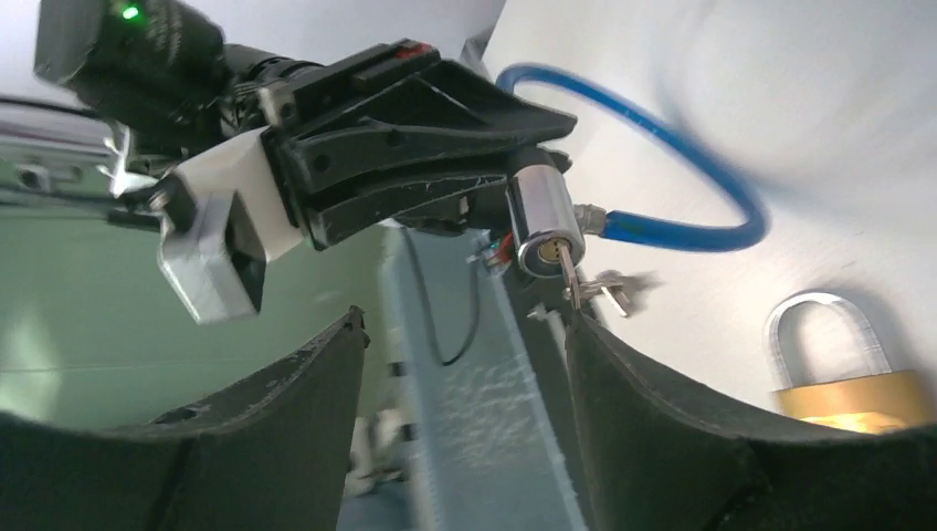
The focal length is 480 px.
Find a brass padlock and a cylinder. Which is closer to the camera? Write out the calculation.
Brass padlock: pixel (880, 403), depth: about 22.5 cm
Cylinder: pixel (545, 224), depth: about 16.4 cm
Comparison: 16.4 < 22.5
Closer to the camera: cylinder
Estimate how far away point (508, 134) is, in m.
0.209
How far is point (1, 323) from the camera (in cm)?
193.7
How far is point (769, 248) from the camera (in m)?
0.293
